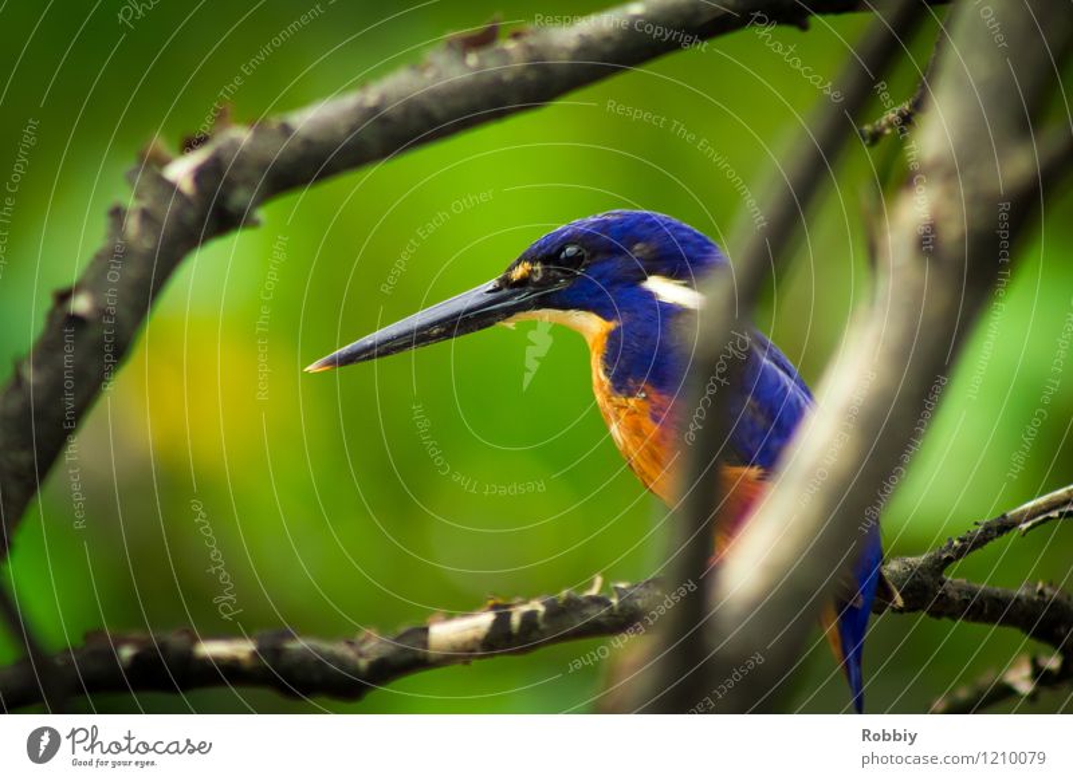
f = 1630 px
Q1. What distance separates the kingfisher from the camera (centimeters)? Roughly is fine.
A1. 28

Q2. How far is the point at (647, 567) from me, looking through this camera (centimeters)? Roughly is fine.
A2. 29

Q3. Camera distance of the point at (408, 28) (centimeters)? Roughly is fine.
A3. 29

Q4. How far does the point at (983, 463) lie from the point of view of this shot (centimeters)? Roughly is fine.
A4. 30

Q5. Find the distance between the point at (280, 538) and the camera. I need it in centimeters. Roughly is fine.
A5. 30

